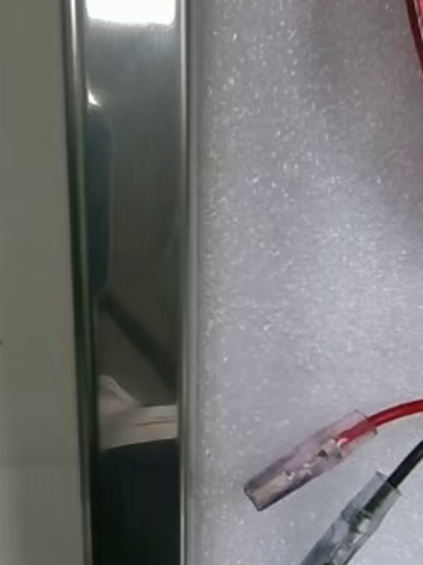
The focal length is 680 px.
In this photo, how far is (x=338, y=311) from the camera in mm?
138

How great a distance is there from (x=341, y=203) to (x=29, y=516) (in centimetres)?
8.7

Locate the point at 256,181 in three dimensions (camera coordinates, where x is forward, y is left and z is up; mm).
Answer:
(130, -8, 19)

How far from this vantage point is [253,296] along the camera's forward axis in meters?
0.13

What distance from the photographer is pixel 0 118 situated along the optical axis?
0.379 ft

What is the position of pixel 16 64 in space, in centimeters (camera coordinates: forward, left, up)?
(11.5, 3.3, 3.6)

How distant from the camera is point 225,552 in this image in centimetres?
14.1

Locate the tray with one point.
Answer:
(130,243)

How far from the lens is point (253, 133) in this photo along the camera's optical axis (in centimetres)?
12.8

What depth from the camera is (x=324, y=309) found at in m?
0.14

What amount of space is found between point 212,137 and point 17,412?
6.3cm

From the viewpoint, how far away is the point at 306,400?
0.14 meters

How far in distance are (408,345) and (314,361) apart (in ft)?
0.07

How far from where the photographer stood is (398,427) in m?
0.14

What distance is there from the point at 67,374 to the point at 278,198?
0.05 meters
